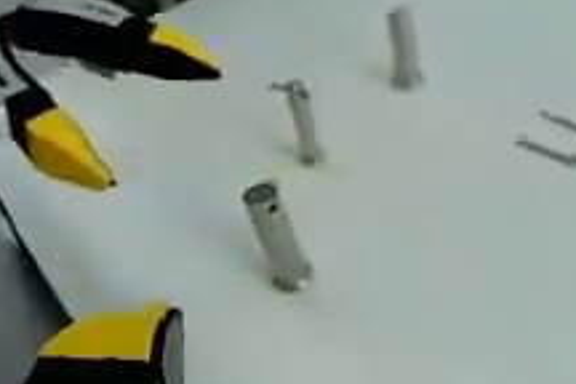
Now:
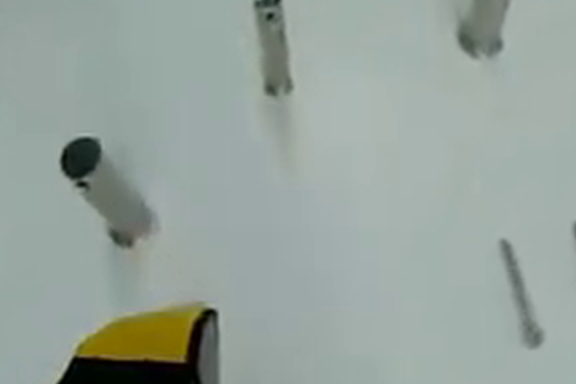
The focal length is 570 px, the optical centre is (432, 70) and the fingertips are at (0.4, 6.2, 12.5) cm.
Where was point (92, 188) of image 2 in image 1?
[273, 218]
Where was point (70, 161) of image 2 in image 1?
[255, 194]
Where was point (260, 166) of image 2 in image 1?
[337, 200]
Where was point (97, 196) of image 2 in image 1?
[268, 234]
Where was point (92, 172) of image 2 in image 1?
[273, 201]
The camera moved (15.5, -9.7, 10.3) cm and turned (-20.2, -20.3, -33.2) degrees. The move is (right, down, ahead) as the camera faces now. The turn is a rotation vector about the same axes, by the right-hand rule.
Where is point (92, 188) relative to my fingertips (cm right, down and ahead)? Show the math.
Same point in image 1: (273, 218)
Lens distortion: too large to triangulate
Depth ~ 18.9 cm
Right of the camera ~ -13.2 cm
Down from the camera ~ 4.6 cm
Offset = (right, down, depth) - fingertips = (-13.2, 4.6, 18.9) - (0.4, 6.2, 12.5) = (-13.6, -1.6, 6.4) cm
Between the fingers? no
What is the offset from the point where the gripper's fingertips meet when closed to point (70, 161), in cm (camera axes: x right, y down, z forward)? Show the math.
Same point in image 1: (255, 194)
Lens distortion: too large to triangulate
Depth ~ 18.7 cm
Right of the camera ~ -14.1 cm
Down from the camera ~ 3.5 cm
Offset = (right, down, depth) - fingertips = (-14.1, 3.5, 18.7) - (0.4, 6.2, 12.5) = (-14.5, -2.7, 6.2) cm
Between the fingers? no
